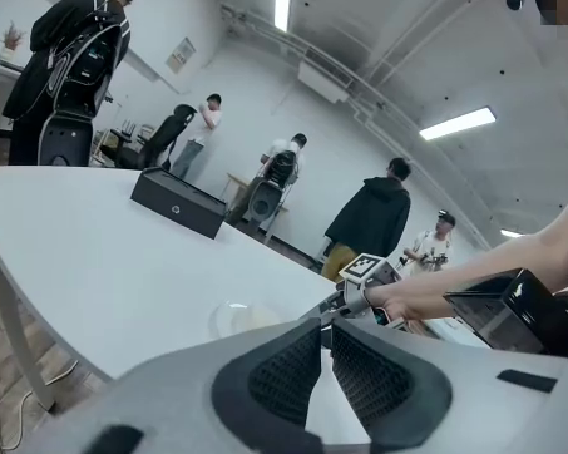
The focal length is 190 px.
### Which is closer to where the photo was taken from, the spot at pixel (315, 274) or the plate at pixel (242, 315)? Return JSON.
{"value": "plate at pixel (242, 315)"}

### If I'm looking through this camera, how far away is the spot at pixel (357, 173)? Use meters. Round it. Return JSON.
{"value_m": 3.5}

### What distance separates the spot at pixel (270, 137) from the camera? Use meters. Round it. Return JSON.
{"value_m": 3.4}

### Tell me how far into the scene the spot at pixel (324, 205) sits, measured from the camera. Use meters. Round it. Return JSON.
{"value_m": 3.6}

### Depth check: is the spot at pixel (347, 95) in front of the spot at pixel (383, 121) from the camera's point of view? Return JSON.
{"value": true}

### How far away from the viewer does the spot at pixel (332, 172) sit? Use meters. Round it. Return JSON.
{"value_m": 3.5}

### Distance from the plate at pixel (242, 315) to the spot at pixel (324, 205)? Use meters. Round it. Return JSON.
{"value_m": 3.4}

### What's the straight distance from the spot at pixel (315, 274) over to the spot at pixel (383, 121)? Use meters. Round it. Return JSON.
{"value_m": 3.7}

